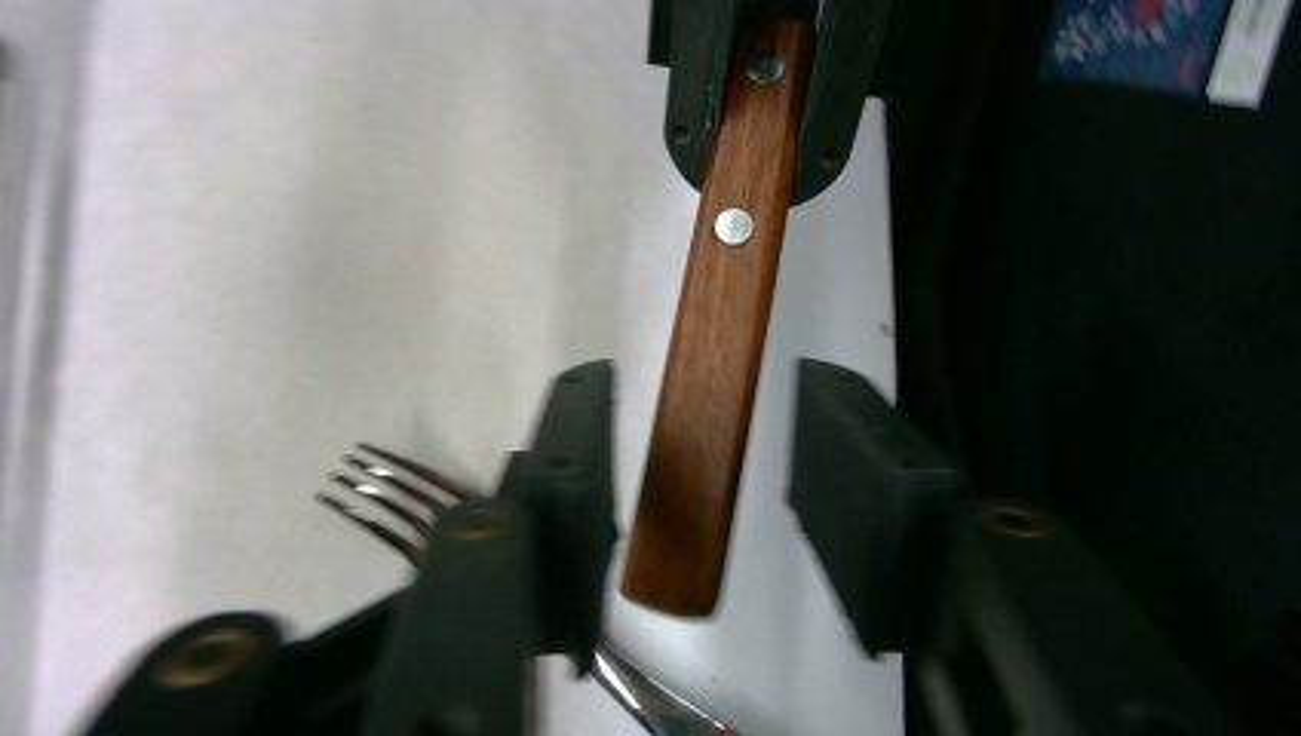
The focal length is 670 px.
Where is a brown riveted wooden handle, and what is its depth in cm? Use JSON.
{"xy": [719, 329], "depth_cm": 10.3}
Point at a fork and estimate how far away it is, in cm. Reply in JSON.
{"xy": [400, 486], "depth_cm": 16.6}
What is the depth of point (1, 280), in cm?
17.8
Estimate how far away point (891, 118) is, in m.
0.191
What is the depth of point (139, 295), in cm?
17.6
